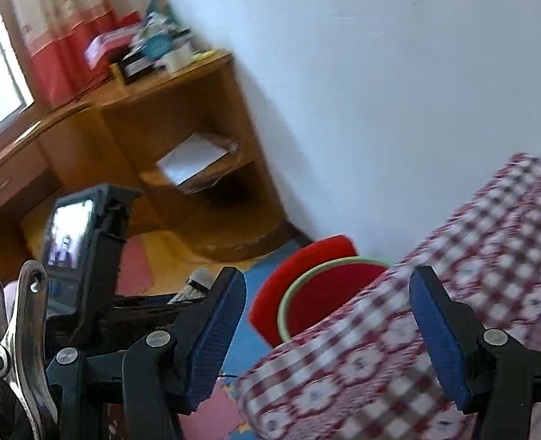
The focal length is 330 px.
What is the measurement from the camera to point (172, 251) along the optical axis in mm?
1622

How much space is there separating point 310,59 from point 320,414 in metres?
0.583

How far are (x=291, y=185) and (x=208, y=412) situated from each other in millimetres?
812

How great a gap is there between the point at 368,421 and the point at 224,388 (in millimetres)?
966

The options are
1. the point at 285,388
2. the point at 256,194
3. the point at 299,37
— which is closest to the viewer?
the point at 285,388

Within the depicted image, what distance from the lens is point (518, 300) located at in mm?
200

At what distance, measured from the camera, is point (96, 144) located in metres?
1.357

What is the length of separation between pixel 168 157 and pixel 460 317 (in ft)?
4.374

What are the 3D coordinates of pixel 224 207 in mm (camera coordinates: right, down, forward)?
(-218, -55, 1549)

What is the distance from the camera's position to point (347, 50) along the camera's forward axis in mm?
482

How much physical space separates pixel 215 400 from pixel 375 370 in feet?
3.171

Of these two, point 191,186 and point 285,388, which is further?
point 191,186

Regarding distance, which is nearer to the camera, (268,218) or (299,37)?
(299,37)

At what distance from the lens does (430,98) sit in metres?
0.396

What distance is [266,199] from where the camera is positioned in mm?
1291

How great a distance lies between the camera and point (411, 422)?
0.174 meters

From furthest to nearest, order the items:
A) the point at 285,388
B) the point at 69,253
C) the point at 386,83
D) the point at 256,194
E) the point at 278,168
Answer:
the point at 256,194
the point at 278,168
the point at 386,83
the point at 285,388
the point at 69,253

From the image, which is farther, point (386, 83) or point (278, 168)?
point (278, 168)

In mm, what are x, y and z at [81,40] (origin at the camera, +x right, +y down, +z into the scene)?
(-1053, -882, 1370)

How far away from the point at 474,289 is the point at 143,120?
1283 millimetres

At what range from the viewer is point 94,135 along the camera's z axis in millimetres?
1315

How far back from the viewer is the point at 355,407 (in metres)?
0.196

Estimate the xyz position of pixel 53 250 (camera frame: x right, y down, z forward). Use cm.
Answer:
(-15.4, 2.5, 19.9)
